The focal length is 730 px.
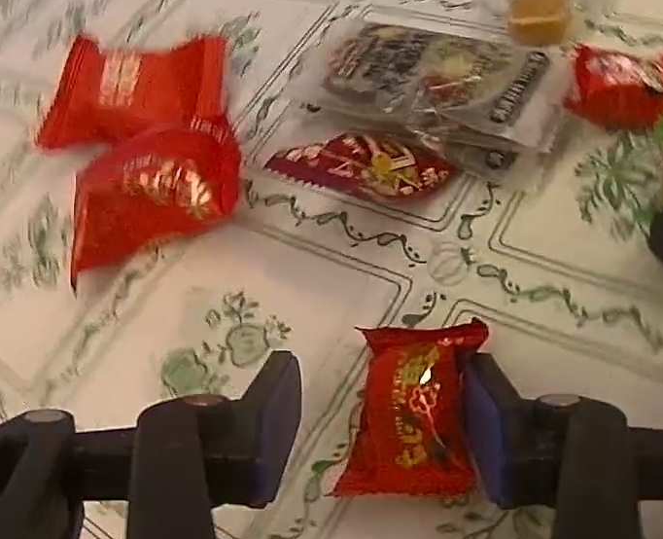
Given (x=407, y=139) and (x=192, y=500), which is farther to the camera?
(x=407, y=139)

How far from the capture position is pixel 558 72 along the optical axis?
19.6cm

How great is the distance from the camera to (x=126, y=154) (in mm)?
212

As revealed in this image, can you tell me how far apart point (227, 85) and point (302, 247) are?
0.278 feet

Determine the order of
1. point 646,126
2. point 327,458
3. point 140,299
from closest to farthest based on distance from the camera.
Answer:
point 327,458 < point 646,126 < point 140,299

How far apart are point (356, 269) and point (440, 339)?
0.149 ft

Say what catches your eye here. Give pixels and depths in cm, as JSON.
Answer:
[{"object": "red candy", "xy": [411, 421], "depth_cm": 15.2}]

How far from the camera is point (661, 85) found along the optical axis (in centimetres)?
18.7

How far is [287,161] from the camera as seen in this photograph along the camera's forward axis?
19.0 cm

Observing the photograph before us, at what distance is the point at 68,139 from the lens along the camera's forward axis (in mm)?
245

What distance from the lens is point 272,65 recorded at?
26.0 cm

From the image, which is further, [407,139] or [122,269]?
[122,269]

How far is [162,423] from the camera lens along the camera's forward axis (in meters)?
0.097

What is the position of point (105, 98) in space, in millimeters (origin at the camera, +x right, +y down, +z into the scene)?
(-79, -58, 239)

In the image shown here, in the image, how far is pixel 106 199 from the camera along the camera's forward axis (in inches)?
8.20

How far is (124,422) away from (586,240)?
5.30 inches

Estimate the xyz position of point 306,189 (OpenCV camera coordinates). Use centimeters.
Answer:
(-0.8, -2.4, 22.2)
